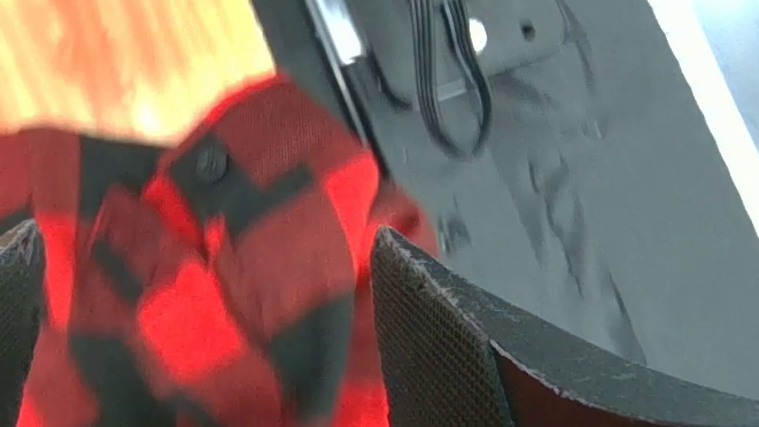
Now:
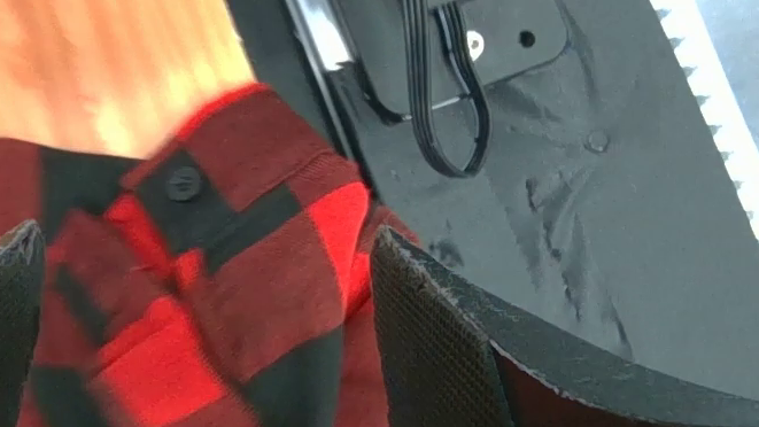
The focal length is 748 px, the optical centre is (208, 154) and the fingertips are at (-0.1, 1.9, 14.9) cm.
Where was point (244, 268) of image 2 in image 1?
[265, 239]
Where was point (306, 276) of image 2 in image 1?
[321, 245]
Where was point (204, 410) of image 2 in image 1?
[229, 365]
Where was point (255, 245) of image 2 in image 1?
[276, 218]
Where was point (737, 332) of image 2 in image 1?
[732, 303]
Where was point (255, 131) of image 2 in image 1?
[274, 119]
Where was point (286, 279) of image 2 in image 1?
[303, 248]
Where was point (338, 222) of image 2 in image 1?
[350, 199]
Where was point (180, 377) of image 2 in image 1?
[208, 336]
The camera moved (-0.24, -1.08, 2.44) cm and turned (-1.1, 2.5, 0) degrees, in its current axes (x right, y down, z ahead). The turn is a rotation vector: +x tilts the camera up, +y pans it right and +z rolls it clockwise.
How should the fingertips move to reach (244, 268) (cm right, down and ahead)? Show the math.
Match in image 1: (265, 239)
Lens distortion: small
Without the rotation = (265, 239) rotated by (1.1, -2.5, 0) degrees = (232, 224)
Disparity in y = 224 − 268 = -44 px
Pixels from centre = 224 − 154 = 70 px
Depth = (focal length × move down − pixels from centre × move ahead) / disparity = (748 × (-1.08) − 70 × 2.44) / (-44) = (-807.84 − 170.8) / (-44) = -978.64 / (-44) = 22.2 cm
Right of the camera = (x − centre x) × depth / focal length = (244 − 208) × 22.2 / 748 = 1.1 cm
Down from the camera = (y − centre y) × depth / focal length = (268 − 154) × 22.2 / 748 = 3.4 cm
From the fingertips = (right, down, depth) − fingertips = (1.1, 3.4, 22.2) − (-0.1, 1.9, 14.9) = (1.2, 1.5, 7.3) cm
If I closed now, would that point be between the fingertips? no
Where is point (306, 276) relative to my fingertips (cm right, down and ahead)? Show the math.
Match in image 1: (321, 245)
Lens distortion: small
Without the rotation = (321, 245) rotated by (1.1, -2.5, 0) degrees = (288, 230)
Disparity in y = 230 − 276 = -46 px
Pixels from centre = 230 − 154 = 76 px
Depth = (focal length × move down − pixels from centre × move ahead) / disparity = (748 × (-1.08) − 76 × 2.44) / (-46) = (-807.84 − 185.44) / (-46) = -993.28 / (-46) = 21.6 cm
Right of the camera = (x − centre x) × depth / focal length = (306 − 208) × 21.6 / 748 = 2.8 cm
Down from the camera = (y − centre y) × depth / focal length = (276 − 154) × 21.6 / 748 = 3.5 cm
From the fingertips = (right, down, depth) − fingertips = (2.8, 3.5, 21.6) − (-0.1, 1.9, 14.9) = (2.9, 1.6, 6.7) cm
If I closed now, would that point be between the fingertips? no
